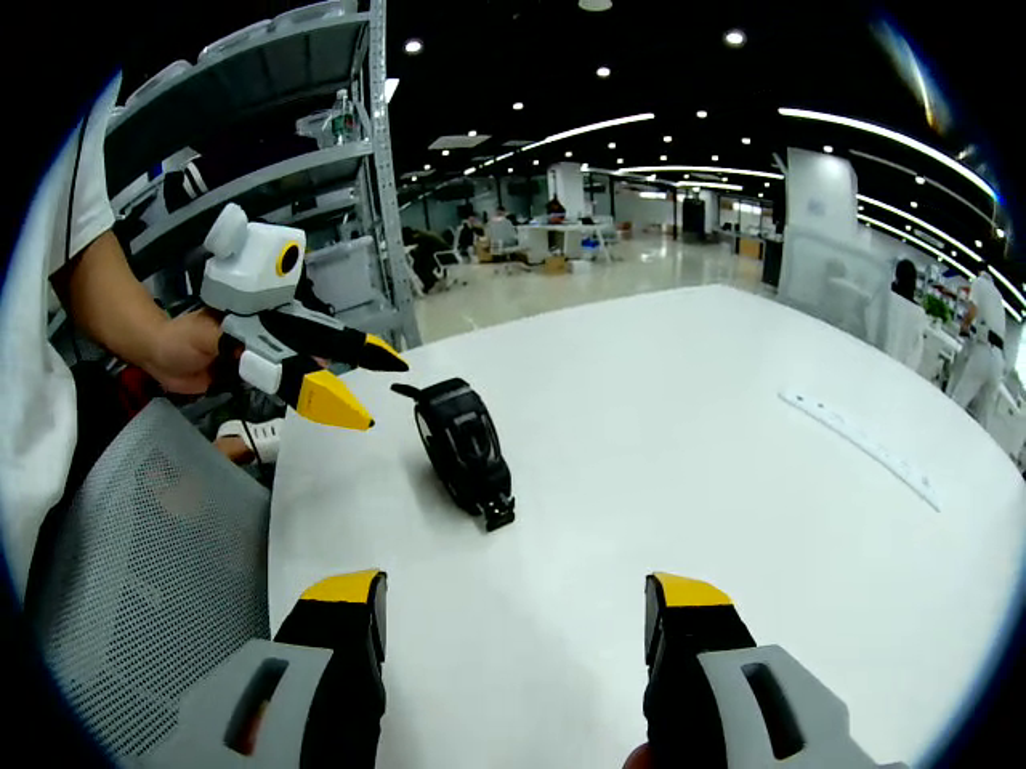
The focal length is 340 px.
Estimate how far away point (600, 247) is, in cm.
432.5
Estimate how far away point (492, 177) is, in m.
5.014
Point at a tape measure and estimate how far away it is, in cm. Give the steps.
Location: (462, 447)
Opposite edges: (432, 385), (506, 523)
Size in the image = √((506 − 432)² + (523 − 385)²) = 157 px
Physical size ≈ 12.1 cm
Distance = focal length × physical size / size in the image = 340 × 12.1 / 157 = 26.2 cm
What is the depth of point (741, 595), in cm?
15.7
